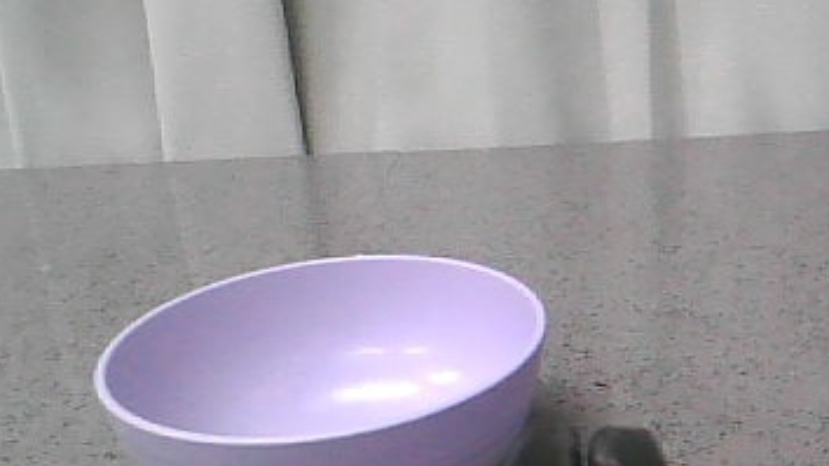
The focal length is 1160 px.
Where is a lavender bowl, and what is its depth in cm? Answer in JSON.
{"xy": [319, 403], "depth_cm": 40.1}
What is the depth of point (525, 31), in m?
0.78
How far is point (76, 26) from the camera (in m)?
0.76
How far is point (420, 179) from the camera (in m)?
0.72
